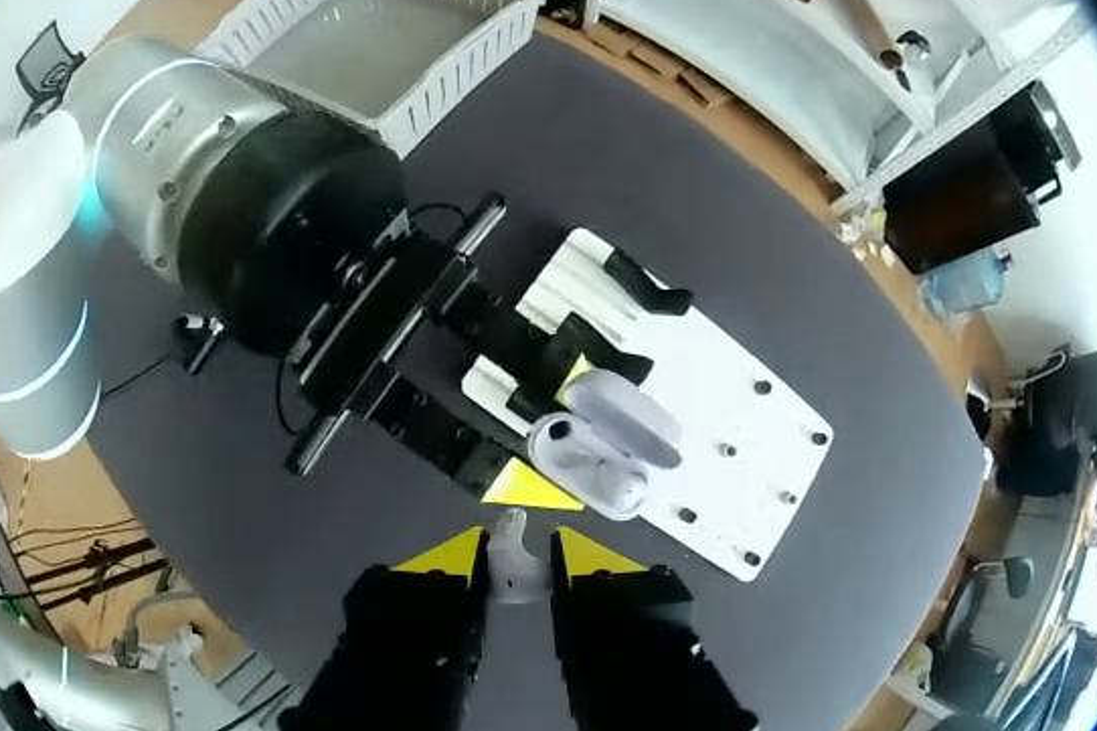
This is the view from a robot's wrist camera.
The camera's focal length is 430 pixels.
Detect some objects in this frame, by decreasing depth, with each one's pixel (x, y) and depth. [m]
1. cardboard box: [608, 37]; 1.161 m
2. cardboard box: [646, 53]; 1.152 m
3. cardboard box: [705, 90]; 1.146 m

